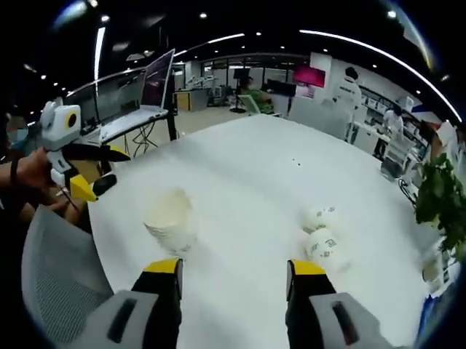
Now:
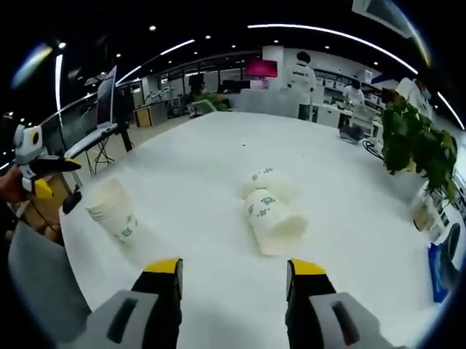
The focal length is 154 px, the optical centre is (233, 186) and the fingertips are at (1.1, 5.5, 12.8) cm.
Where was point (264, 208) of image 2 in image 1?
[328, 250]
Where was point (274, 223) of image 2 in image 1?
[334, 265]
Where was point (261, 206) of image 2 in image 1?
[325, 248]
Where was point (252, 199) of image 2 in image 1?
[316, 237]
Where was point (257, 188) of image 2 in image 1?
[320, 226]
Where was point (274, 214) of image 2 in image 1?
[335, 258]
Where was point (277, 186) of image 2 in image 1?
[334, 225]
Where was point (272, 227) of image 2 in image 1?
[332, 269]
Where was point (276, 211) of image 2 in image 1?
[336, 255]
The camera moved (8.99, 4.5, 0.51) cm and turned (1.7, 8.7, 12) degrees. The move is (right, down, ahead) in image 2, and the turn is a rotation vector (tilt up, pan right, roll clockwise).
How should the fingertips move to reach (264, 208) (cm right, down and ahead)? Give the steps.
Match in image 1: (328, 250)
Lens distortion: too large to triangulate
Depth ≈ 20.0 cm
Right of the camera ≈ 4.1 cm
Down from the camera ≈ 3.0 cm
From the fingertips = (right, down, depth) - fingertips = (4.1, 3.0, 20.0) - (1.1, 5.5, 12.8) = (3.0, -2.5, 7.2) cm
Would closing now pinch that exact spot? no
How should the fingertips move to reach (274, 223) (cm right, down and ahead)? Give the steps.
Match in image 1: (334, 265)
Lens distortion: too large to triangulate
Depth ≈ 17.7 cm
Right of the camera ≈ 4.9 cm
Down from the camera ≈ 4.5 cm
From the fingertips = (right, down, depth) - fingertips = (4.9, 4.5, 17.7) - (1.1, 5.5, 12.8) = (3.8, -1.0, 4.9) cm
Would closing now pinch that exact spot? no
